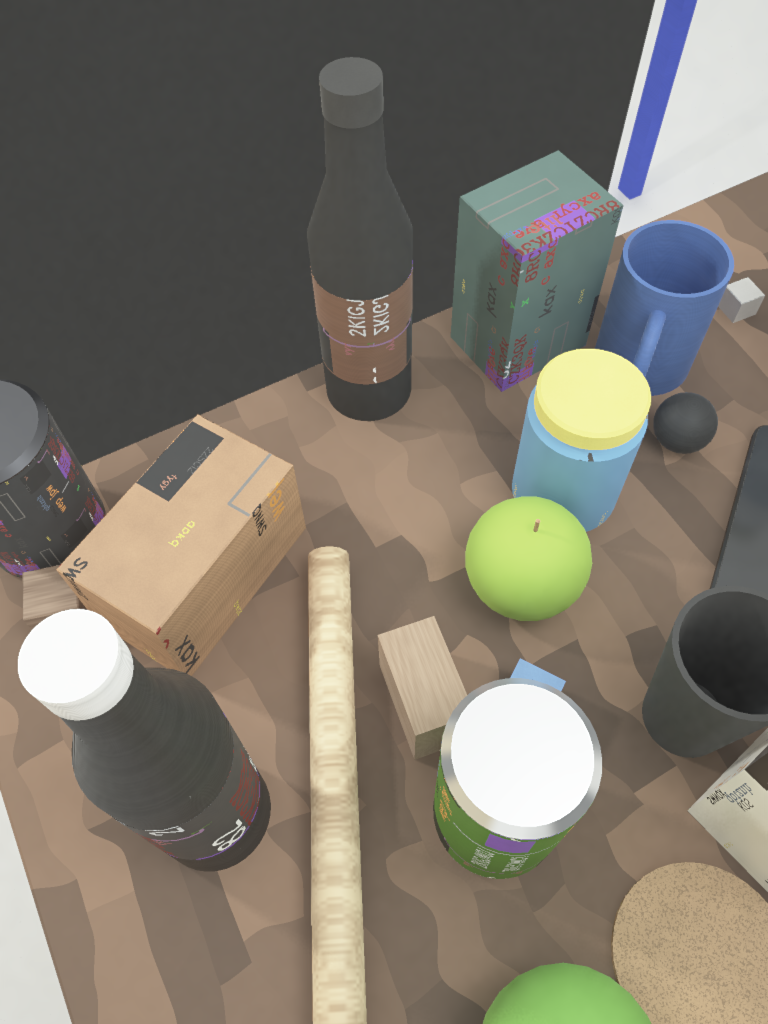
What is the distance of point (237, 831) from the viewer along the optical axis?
401 mm

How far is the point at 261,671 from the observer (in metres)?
0.496

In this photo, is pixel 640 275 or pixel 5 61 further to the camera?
pixel 5 61

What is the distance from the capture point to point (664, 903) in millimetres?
426

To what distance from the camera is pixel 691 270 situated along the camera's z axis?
1.856 ft

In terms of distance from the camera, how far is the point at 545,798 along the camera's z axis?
33.9 centimetres

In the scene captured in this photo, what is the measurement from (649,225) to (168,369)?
2.083 feet

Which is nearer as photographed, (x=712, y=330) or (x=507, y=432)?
(x=507, y=432)

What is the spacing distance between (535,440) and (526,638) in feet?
0.386

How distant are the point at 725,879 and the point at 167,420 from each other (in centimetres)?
84.6

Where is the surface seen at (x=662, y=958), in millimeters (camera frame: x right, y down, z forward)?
(135, 216, 414)

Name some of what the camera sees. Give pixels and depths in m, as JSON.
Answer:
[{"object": "block", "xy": [420, 682], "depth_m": 0.442}, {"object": "mug", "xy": [661, 312], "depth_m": 0.522}]

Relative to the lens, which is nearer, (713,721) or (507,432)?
(713,721)

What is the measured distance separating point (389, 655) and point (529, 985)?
16.4 centimetres

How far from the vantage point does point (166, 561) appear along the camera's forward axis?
45.1 centimetres

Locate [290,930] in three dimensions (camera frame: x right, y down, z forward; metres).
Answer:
(-0.047, 0.209, 0.427)

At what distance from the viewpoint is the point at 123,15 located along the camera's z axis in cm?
68.5

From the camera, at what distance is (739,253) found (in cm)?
66.0
